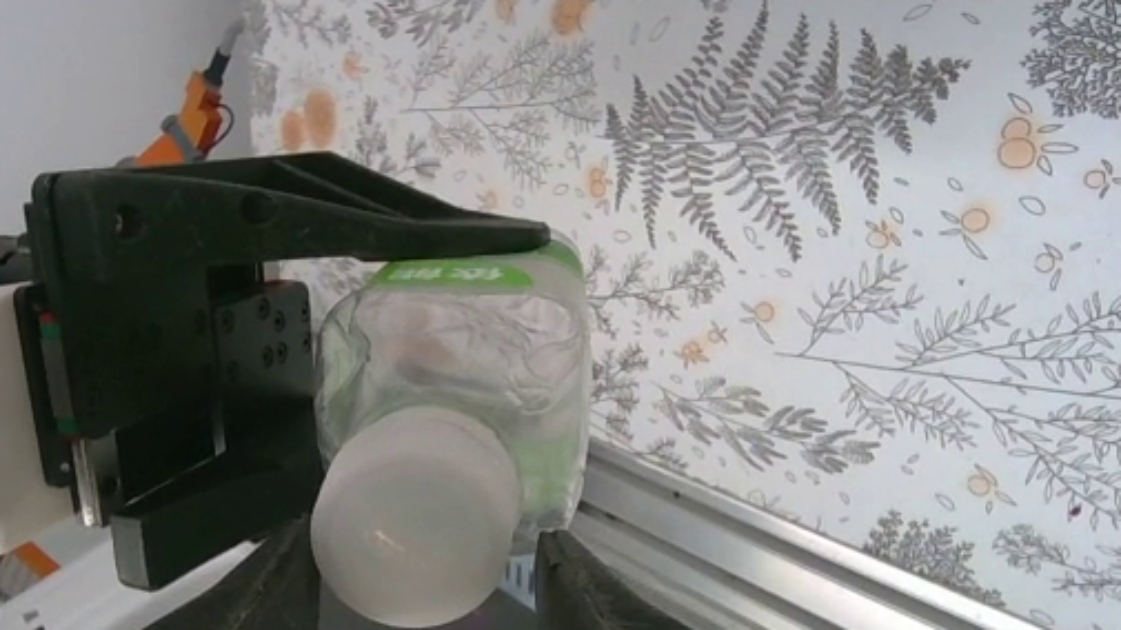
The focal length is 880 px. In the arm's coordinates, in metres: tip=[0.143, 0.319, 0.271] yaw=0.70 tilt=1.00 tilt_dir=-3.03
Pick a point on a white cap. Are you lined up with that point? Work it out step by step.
White cap: pixel (420, 498)
Where the gripper would land if lowered vertically: (1036, 315)
Error right in the image ≈ 0.007 m, ignoring height (the point only appears left of the landing spot because of the viewpoint)
Error up in the image ≈ 0.013 m, ignoring height (the point only appears below the landing spot because of the viewpoint)
Image right, in the arm's axes = (cos(yaw), sin(yaw)) = (cos(0.70), sin(0.70)) = (0.765, 0.644)
Image up, in the arm's axes = (-sin(yaw), cos(yaw)) = (-0.644, 0.765)
Move = error right · image right + error up · image up = 0.007 · (0.765, 0.644) + 0.013 · (-0.644, 0.765) = (-0.003, 0.014) m
Goal = tip + move = (0.143, 0.319) + (-0.003, 0.014) = (0.140, 0.333) m
Length of the move = √((-0.003)² + 0.014²) = 0.014 m
Lined up (within 0.02 m)? 0.014 < 0.02, so yes
